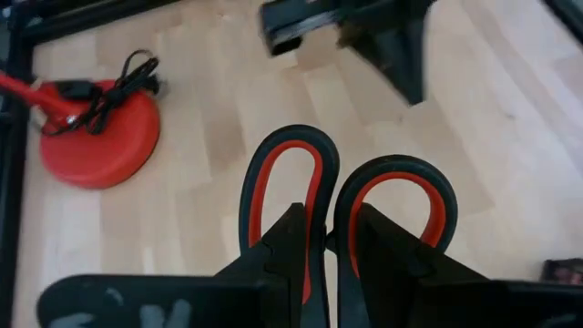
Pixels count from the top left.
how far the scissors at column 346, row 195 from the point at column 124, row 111 In the real scene, the scissors at column 346, row 195 and the point at column 124, row 111 are separated by 35.7cm, point to point.
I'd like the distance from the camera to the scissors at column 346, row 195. Measured from the camera, the scissors at column 346, row 195 is 9.6cm away.
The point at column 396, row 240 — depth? The camera is separated from the point at column 396, row 240 by 7.4cm.
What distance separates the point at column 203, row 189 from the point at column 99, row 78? The estimated distance from the point at column 99, row 78 to the point at column 203, row 189 is 25.0cm.
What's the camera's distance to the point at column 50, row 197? The camera sees the point at column 50, row 197 at a depth of 36.3cm.
